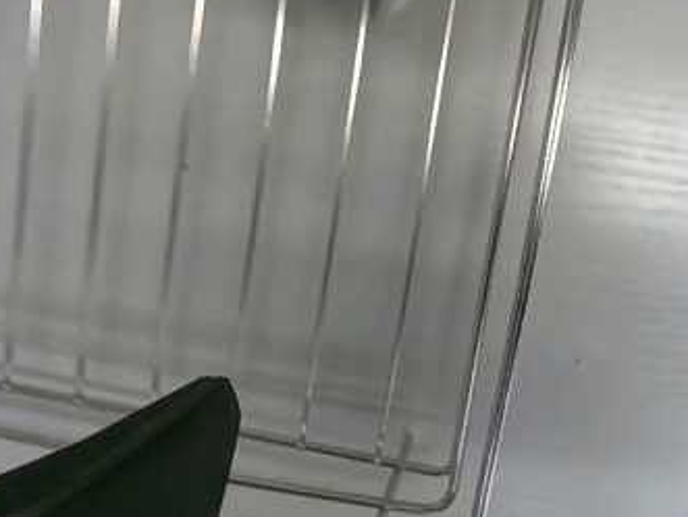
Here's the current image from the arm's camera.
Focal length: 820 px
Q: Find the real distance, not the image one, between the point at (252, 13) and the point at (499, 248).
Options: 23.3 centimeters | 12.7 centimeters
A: 12.7 centimeters
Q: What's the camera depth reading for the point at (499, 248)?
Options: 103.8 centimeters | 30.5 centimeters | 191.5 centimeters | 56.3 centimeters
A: 30.5 centimeters
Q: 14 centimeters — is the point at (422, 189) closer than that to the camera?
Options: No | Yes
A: No
